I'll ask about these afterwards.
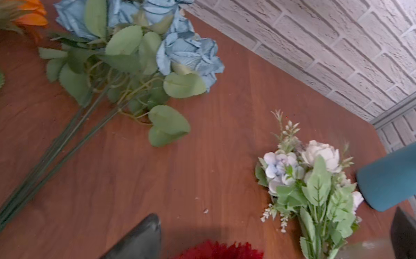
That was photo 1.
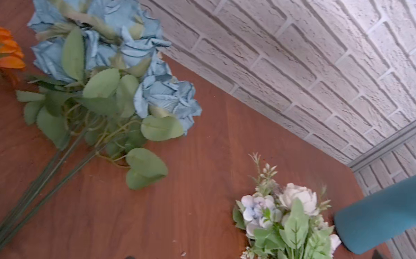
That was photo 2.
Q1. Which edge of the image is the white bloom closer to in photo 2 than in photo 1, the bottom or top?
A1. bottom

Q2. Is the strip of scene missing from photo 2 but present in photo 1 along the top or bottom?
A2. bottom

